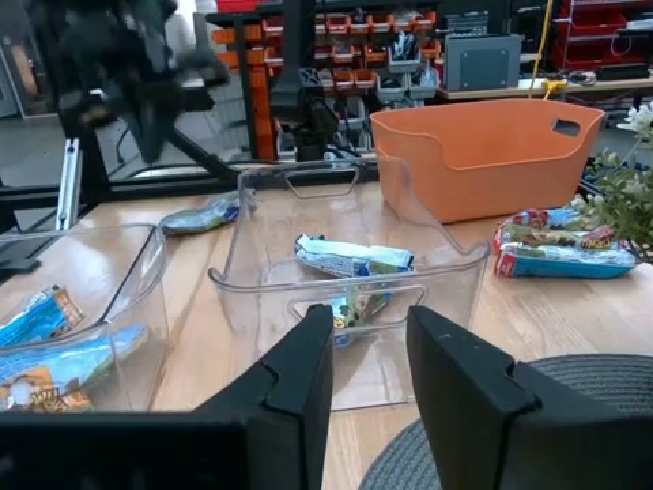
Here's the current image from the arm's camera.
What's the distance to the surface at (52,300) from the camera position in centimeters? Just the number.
34.9

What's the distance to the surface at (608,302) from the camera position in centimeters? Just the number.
38.4

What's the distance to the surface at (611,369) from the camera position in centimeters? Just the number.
30.9

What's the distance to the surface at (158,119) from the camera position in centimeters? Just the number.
46.7

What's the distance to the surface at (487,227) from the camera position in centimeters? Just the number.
53.1

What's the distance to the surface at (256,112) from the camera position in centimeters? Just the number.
244.3

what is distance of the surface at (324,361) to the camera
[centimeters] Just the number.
7.9

